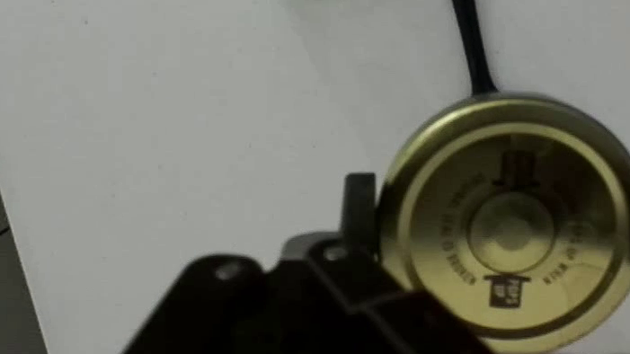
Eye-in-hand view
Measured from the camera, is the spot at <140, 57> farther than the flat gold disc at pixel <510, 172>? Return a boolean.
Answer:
True
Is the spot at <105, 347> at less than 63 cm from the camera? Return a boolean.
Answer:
True
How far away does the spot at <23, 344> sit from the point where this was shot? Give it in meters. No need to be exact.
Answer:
About 1.05 m.
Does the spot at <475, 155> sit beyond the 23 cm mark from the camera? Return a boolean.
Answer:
False
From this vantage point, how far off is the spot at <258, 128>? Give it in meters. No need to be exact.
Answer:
About 0.41 m.
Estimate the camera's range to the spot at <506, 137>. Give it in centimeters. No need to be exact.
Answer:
About 15 cm.
